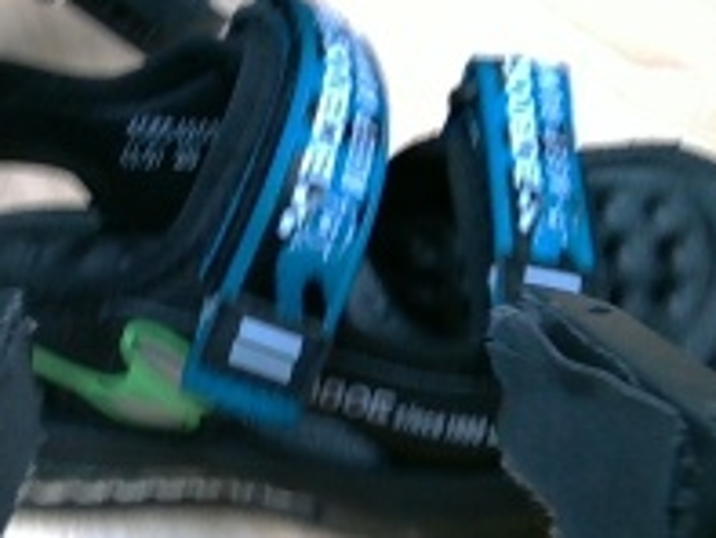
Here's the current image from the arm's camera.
* **depth at the spot at pixel 441,179:** 165 mm
* **the spot at pixel 696,9 to the spot at pixel 594,332 dist:** 219 mm
* **nearer the camera, the spot at pixel 685,390 or the spot at pixel 314,114:** the spot at pixel 685,390
* **sensor-to-spot at pixel 296,147 distance:** 120 mm
* **direct distance the spot at pixel 354,59–the spot at pixel 685,390:** 78 mm
* **the spot at pixel 696,9 range from camera:** 274 mm
* **range offset the spot at pixel 354,59 behind the spot at pixel 594,332:** 43 mm
